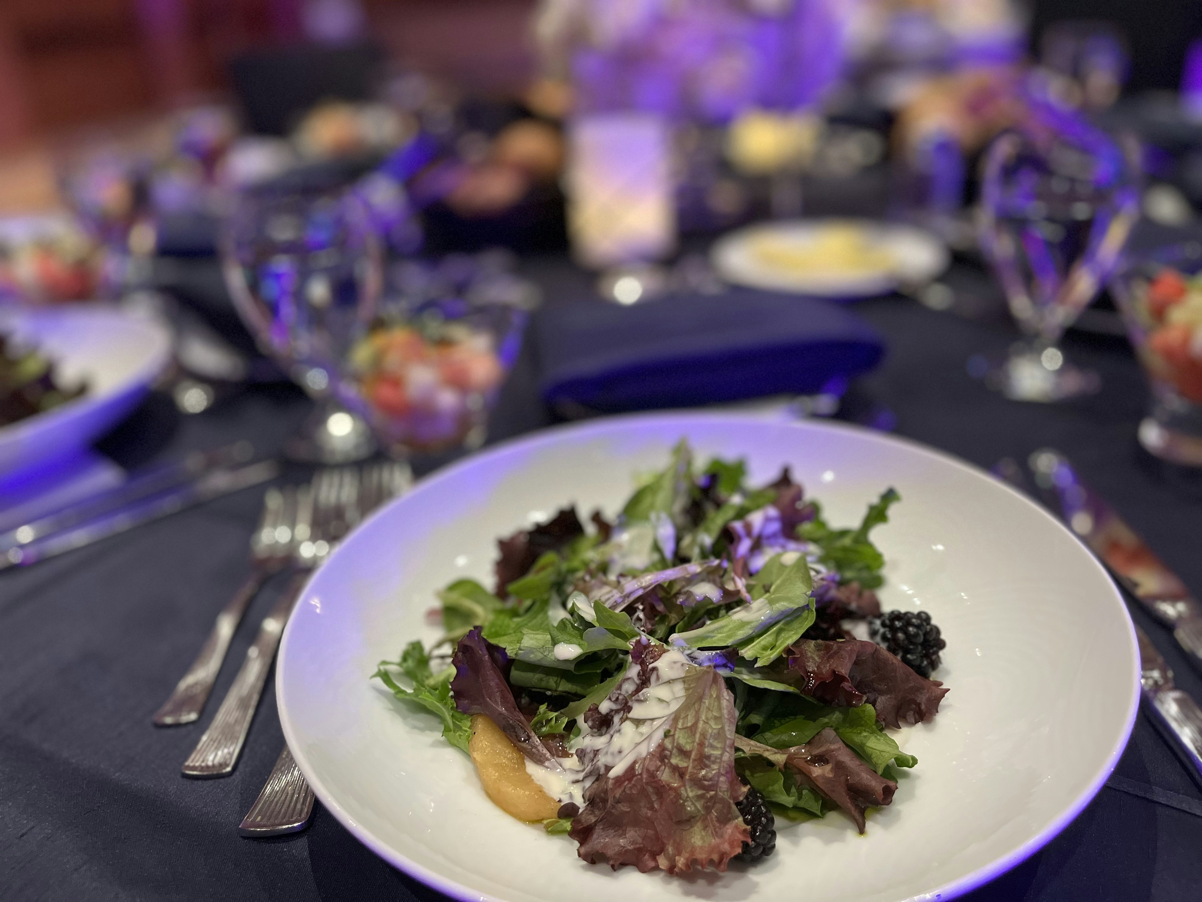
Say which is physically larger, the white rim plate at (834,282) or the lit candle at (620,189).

The white rim plate is larger.

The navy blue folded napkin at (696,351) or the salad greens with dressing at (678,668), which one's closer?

the salad greens with dressing

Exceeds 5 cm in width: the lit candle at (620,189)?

yes

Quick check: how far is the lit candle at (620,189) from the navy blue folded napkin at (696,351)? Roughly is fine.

About 27 cm apart.

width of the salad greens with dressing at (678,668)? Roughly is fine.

My estimate is 19 cm.

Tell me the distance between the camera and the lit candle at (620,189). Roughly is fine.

Looks like 79 cm.

